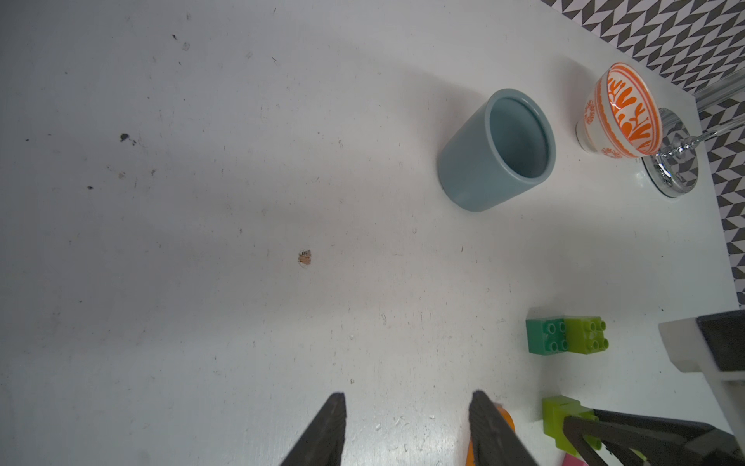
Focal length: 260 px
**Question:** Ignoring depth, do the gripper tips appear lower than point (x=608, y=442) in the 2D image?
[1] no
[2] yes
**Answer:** 1

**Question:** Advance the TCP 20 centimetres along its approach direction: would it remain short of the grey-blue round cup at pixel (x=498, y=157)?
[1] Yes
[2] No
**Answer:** 2

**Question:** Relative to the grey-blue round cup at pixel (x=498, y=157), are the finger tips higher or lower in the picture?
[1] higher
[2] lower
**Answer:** 2

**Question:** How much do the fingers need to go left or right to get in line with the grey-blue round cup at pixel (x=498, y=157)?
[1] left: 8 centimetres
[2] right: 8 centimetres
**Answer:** 2

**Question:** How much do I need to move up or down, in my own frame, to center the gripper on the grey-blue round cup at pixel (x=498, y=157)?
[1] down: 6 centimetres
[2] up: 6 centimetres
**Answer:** 2

